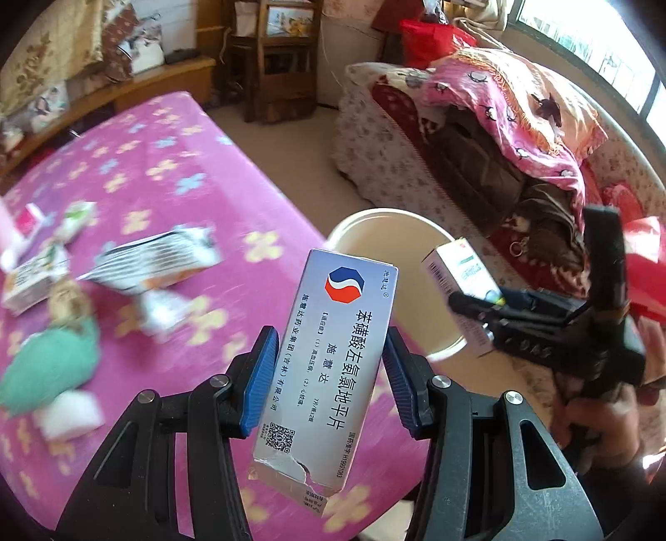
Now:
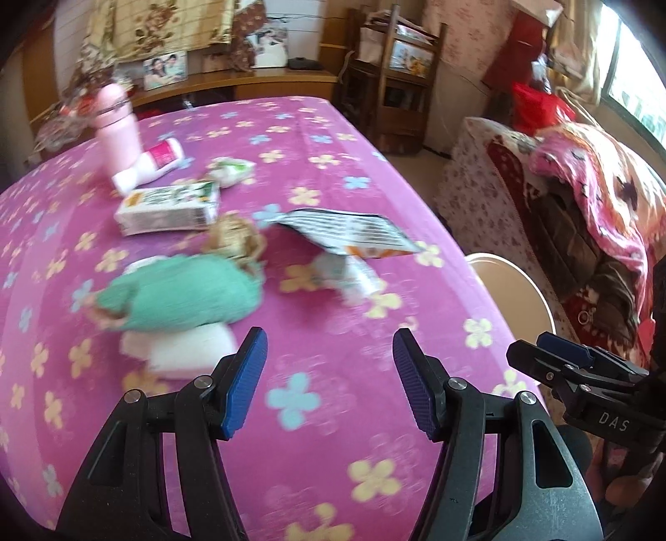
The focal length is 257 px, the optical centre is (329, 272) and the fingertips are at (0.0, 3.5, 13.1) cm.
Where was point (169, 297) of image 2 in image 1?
[23, 383]
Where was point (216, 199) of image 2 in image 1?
[64, 257]
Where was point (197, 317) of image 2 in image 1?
[49, 391]
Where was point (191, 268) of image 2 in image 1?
[32, 351]
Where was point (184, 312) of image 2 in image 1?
[39, 391]
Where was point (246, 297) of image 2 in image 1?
[81, 358]
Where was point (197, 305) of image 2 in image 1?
[44, 382]
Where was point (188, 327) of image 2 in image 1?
[49, 400]
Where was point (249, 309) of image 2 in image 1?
[90, 367]
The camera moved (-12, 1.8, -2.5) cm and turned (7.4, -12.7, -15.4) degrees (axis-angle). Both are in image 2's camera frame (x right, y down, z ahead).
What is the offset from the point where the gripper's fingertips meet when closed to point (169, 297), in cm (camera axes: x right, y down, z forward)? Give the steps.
Same point in image 1: (23, 383)
Lens distortion: too large to triangulate
Depth ≈ 12.2 cm
Right of the camera ≈ -8.9 cm
Down from the camera ≈ 1.4 cm
Offset = (right, down, depth) − fingertips = (-8.9, 1.4, 12.2) − (0.0, 3.5, 13.1) = (-8.9, -2.1, -0.9) cm
If I closed now, would that point be between the fingertips? no
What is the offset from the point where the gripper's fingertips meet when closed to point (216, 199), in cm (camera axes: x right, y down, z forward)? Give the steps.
Same point in image 1: (64, 257)
Lens distortion: too large to triangulate
Depth ≈ 26.5 cm
Right of the camera ≈ -12.9 cm
Down from the camera ≈ -8.3 cm
Offset = (right, down, depth) − fingertips = (-12.9, -8.3, 26.5) − (0.0, 3.5, 13.1) = (-12.9, -11.8, 13.4) cm
If I closed now, would that point be between the fingertips? no
